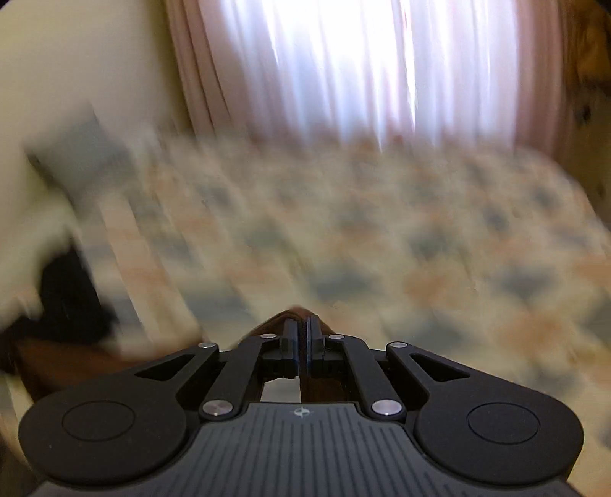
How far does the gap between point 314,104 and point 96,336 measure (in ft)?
5.468

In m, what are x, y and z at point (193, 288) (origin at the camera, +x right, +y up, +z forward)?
(-0.279, -0.072, 0.672)

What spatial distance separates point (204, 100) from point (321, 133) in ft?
2.820

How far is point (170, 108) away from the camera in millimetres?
1616

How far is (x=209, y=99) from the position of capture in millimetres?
1672

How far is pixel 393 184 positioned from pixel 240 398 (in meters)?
0.959

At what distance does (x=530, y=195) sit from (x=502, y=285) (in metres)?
0.511

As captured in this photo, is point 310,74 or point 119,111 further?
point 310,74

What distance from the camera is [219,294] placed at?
665 millimetres

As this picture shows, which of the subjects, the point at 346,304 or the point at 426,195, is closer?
the point at 346,304

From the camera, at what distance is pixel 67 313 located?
0.543 m

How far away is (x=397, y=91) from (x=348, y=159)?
2.533 ft

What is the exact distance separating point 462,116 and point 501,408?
1855 millimetres

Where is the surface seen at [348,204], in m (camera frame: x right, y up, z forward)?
(0.133, 0.172, 0.876)

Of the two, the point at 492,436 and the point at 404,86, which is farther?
the point at 404,86

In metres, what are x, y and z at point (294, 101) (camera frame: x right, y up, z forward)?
(-0.072, 1.000, 1.604)

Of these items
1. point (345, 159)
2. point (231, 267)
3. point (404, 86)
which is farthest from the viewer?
point (404, 86)

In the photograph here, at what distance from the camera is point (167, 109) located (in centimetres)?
160.2

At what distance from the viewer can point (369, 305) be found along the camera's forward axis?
1.939 feet

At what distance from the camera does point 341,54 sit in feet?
4.377

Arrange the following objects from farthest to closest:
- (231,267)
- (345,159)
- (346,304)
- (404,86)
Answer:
(404,86) → (345,159) → (231,267) → (346,304)

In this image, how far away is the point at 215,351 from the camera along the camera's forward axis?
0.083 m

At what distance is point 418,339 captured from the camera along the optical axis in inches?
20.39
